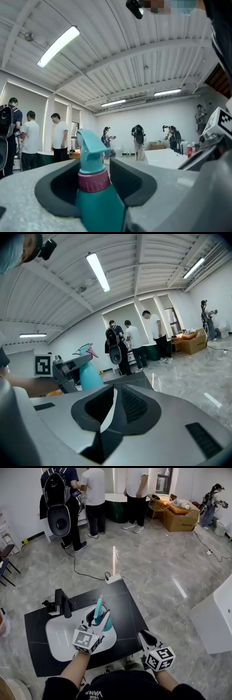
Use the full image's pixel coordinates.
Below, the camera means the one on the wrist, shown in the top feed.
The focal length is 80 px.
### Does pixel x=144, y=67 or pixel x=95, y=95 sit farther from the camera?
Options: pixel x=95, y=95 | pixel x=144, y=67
pixel x=95, y=95

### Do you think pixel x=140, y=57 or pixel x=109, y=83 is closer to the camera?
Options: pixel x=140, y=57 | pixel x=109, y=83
pixel x=140, y=57

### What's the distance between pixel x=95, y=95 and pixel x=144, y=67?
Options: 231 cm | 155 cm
231 cm

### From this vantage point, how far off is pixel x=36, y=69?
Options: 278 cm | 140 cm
140 cm

